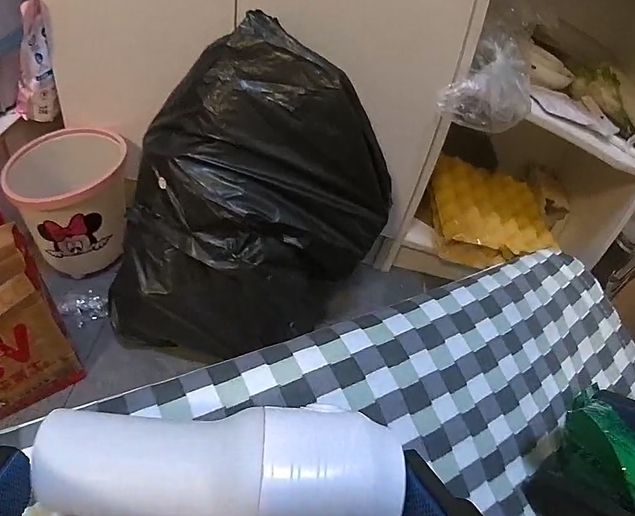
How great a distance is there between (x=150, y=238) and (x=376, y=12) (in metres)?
0.48

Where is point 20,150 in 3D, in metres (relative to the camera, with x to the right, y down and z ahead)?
(-0.537, -0.231, 0.651)

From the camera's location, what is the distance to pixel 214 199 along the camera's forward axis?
1.878 feet

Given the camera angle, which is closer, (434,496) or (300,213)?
(434,496)

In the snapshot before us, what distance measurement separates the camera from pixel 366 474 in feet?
0.30

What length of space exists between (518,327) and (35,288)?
530mm

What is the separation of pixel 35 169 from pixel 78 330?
1.064ft

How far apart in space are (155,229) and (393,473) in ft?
1.90

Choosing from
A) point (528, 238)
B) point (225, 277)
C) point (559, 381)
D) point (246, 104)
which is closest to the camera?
point (559, 381)

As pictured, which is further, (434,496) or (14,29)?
(14,29)

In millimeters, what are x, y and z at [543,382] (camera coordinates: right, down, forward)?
(104, 48, 167)

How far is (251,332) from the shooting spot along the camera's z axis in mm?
639

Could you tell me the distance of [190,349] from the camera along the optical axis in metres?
0.67

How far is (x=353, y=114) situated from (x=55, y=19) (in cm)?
52.3

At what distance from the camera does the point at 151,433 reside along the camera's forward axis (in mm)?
97

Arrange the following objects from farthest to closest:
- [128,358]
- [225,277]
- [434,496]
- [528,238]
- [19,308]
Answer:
[528,238]
[128,358]
[225,277]
[19,308]
[434,496]

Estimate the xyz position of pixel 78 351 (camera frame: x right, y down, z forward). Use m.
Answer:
(-0.408, 0.156, 0.638)

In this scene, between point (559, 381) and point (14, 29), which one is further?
point (14, 29)

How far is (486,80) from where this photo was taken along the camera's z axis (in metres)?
0.57

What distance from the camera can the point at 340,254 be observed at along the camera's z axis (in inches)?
25.13

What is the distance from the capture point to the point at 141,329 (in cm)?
64.2

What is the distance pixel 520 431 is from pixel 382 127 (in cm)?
59.8

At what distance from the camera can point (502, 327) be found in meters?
0.18
